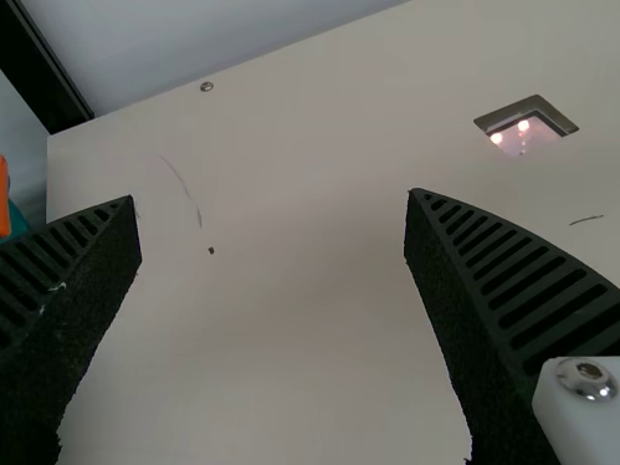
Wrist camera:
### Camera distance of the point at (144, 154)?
Around 44.9 centimeters.

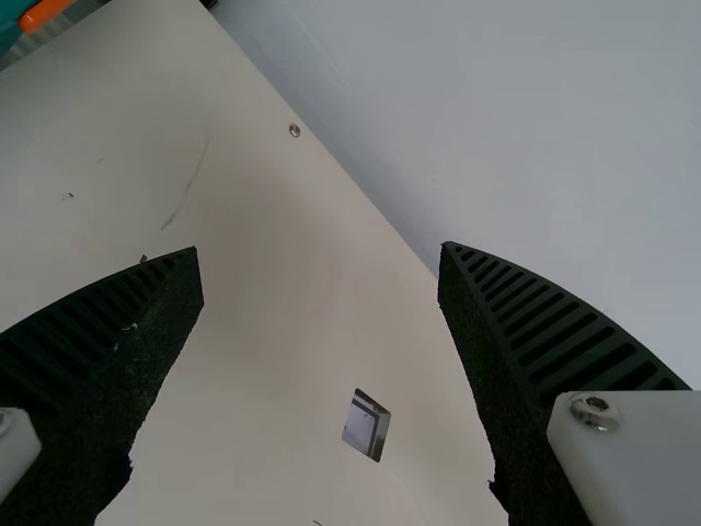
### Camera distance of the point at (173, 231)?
Around 32.0 centimeters.

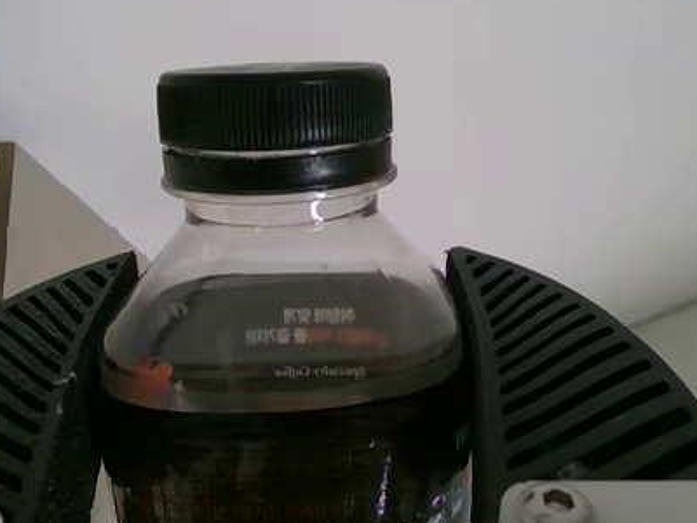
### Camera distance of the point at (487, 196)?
Around 100.2 centimeters.

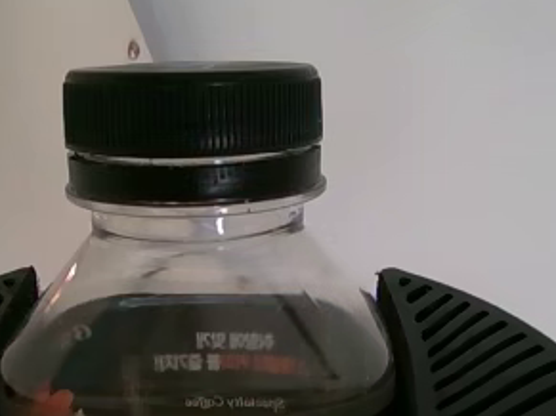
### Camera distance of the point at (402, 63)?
Around 59.3 centimeters.

